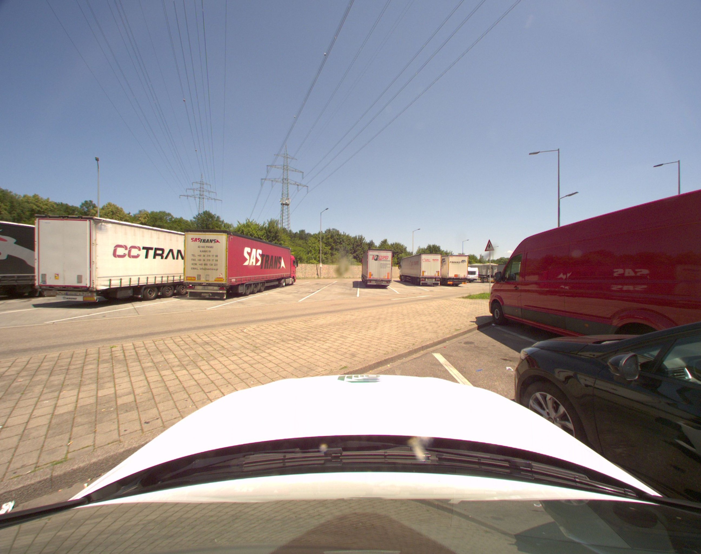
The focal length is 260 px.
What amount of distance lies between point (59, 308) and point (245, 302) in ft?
25.2

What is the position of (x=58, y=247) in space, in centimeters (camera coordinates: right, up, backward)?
(-1290, 120, -1141)

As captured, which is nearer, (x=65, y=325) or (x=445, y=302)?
(x=65, y=325)

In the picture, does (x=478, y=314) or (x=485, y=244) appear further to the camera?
(x=485, y=244)

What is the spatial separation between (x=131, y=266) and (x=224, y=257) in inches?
169

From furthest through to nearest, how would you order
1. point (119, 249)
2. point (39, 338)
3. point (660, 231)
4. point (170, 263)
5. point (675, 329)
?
point (170, 263)
point (119, 249)
point (39, 338)
point (660, 231)
point (675, 329)

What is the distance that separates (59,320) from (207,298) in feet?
22.8

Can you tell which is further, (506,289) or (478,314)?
(478,314)

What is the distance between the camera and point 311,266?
158 ft

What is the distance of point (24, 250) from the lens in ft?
46.2

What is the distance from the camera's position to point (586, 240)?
4.71 m

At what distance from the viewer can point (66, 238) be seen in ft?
37.4

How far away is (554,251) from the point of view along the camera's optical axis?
18.2ft

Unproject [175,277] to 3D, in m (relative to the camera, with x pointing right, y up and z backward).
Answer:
(-11.33, -0.15, -16.54)

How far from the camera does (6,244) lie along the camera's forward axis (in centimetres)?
1328

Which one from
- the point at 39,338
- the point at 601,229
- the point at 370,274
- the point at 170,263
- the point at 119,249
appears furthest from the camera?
the point at 370,274

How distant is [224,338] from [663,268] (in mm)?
7389

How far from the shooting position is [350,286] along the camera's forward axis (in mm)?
29480

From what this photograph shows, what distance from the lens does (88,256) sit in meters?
11.2

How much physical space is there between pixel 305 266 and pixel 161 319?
38.0 m

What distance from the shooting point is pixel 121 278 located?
42.1 ft

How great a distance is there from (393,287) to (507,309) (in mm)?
22821

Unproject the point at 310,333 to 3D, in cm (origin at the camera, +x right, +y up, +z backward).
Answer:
(-111, -139, -640)
